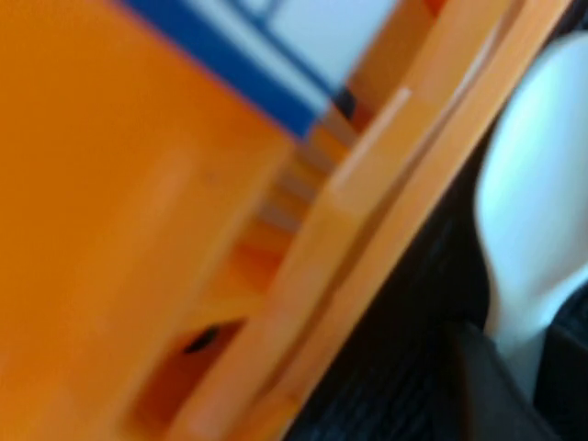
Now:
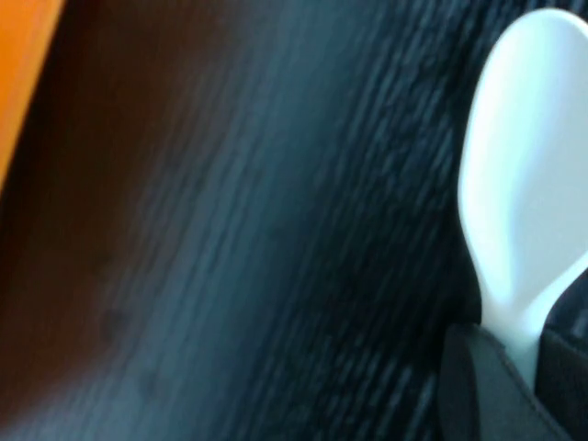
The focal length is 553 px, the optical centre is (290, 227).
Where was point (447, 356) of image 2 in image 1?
on the gripper
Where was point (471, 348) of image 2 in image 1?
on the gripper
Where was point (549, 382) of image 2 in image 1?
on the gripper
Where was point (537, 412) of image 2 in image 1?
on the gripper
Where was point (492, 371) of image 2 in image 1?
on the gripper
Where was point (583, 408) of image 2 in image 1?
on the gripper
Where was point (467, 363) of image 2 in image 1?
on the gripper
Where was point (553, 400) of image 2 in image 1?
on the gripper
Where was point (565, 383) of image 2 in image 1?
on the gripper
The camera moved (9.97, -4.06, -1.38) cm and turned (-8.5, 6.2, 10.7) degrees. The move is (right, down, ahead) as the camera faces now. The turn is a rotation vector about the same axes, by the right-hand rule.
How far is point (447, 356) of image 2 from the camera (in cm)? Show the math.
In image 1: it moves with the camera, so can't triangulate
Depth: about 10.9 cm
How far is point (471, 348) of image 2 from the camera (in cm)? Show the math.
In image 1: it moves with the camera, so can't triangulate
Depth: about 9.8 cm
